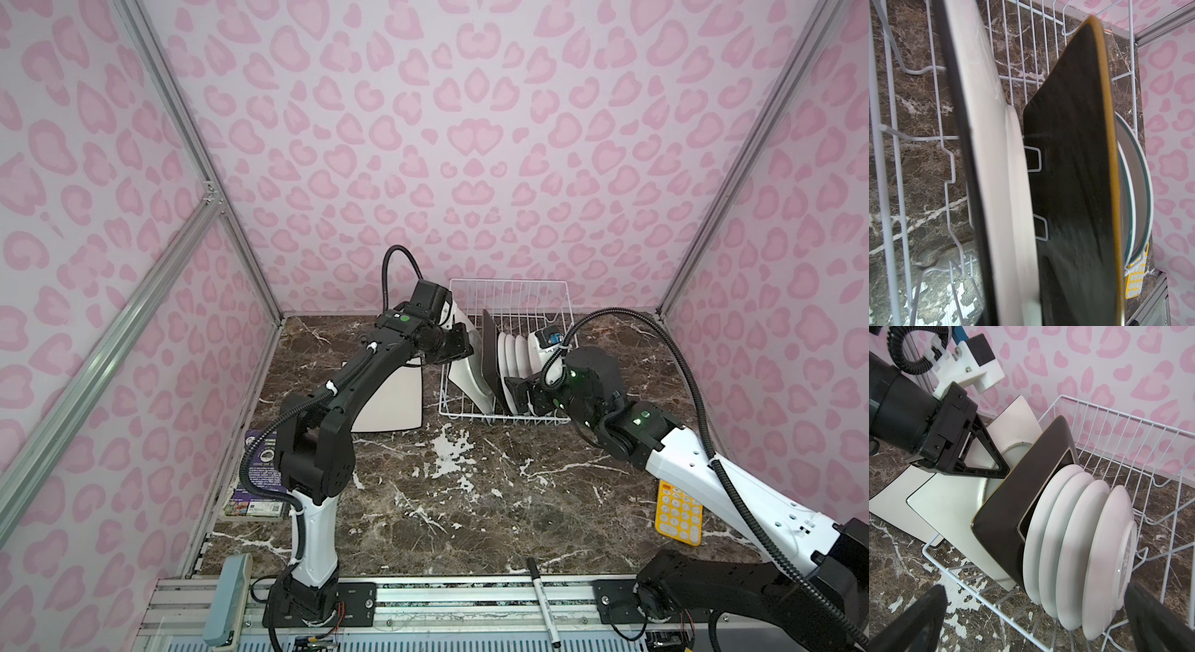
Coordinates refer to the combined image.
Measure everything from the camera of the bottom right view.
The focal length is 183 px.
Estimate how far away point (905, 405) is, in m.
0.146
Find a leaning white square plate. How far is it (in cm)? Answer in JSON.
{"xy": [945, 517], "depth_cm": 19.4}
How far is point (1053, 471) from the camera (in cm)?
23.1
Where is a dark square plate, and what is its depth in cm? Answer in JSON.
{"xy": [1001, 523], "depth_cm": 18.3}
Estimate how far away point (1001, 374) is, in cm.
20.6
